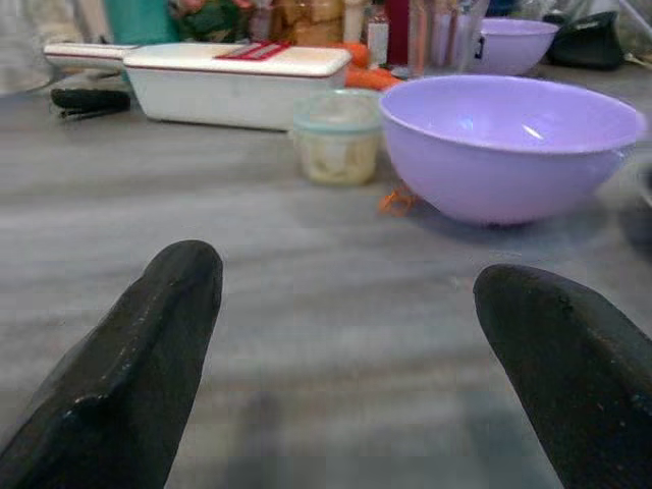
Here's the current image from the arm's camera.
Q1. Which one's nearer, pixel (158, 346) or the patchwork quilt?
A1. Patchwork quilt not visible.

Q2. Please verify whether the lens is less than 600 millimeters from pixel (327, 74).
A2. Yes.

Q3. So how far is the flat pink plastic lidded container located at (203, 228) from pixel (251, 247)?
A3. Not in view.

